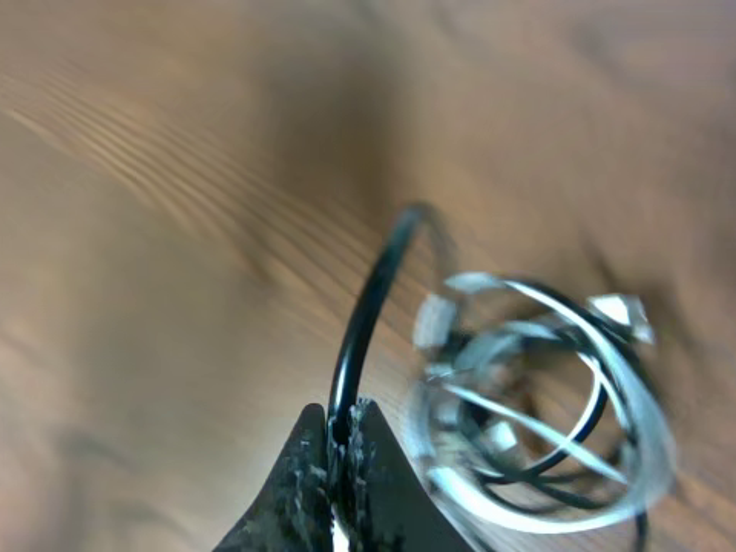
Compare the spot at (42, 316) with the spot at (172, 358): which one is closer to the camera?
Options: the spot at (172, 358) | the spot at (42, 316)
the spot at (172, 358)
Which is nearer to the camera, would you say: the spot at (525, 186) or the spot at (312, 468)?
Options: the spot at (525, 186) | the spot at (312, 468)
the spot at (312, 468)
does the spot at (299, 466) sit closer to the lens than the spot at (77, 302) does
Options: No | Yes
Yes
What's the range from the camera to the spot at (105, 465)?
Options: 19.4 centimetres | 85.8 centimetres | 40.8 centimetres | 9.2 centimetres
40.8 centimetres
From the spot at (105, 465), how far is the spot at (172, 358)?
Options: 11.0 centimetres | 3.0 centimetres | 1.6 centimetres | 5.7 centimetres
11.0 centimetres
